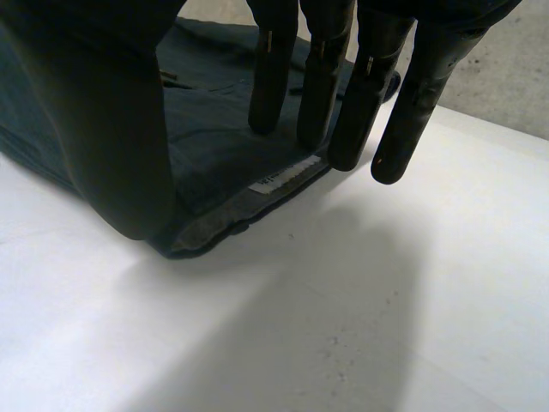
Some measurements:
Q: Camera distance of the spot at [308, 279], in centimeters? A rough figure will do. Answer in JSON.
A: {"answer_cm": 13}
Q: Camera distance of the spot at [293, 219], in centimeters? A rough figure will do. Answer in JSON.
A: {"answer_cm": 17}
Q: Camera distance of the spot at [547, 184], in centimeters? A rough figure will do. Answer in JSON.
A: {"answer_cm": 30}
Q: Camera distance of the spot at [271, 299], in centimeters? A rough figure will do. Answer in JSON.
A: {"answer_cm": 12}
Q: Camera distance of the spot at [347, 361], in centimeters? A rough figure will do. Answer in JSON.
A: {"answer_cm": 11}
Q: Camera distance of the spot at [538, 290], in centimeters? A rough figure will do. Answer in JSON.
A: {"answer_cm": 16}
